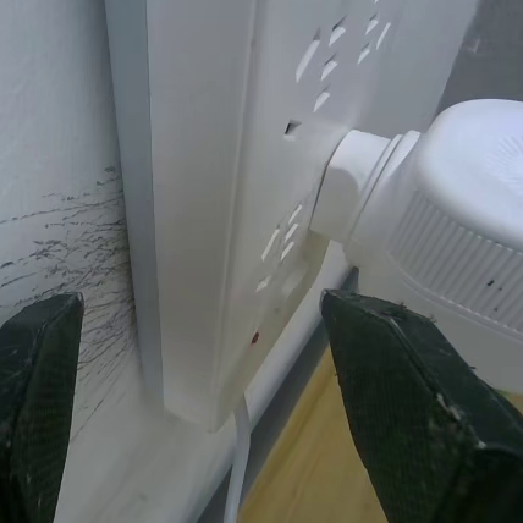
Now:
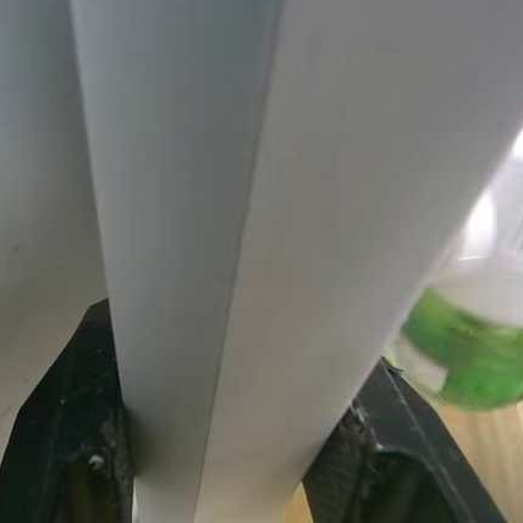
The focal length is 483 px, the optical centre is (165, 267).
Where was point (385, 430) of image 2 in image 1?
on the gripper
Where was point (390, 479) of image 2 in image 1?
on the gripper
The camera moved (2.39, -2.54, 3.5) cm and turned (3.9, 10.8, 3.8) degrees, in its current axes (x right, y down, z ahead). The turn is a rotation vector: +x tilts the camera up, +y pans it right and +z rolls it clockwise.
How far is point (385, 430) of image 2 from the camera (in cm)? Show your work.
In image 1: it moves with the camera, so can't triangulate
Estimated depth ≈ 5.9 cm
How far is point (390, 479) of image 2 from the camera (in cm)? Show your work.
In image 1: it moves with the camera, so can't triangulate
Estimated depth ≈ 5.8 cm
